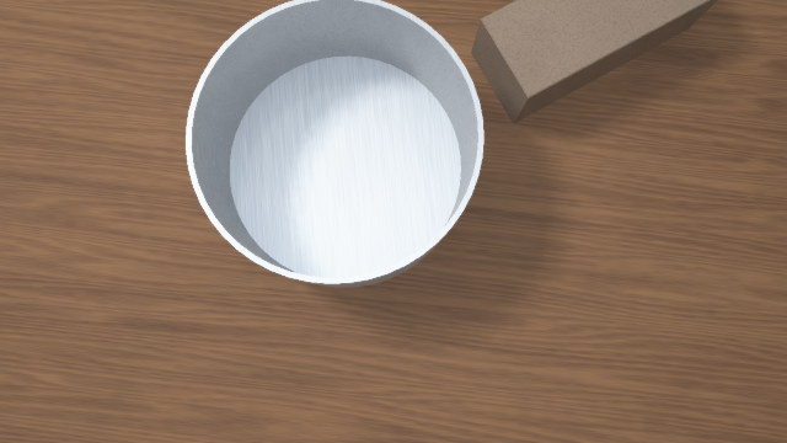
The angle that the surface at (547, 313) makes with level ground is 0 deg.
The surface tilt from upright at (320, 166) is 90 deg.
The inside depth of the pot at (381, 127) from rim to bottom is 8.1 cm.
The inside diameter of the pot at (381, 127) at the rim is 16.4 cm.
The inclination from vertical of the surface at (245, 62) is 2 deg.
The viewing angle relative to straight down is 9 deg.
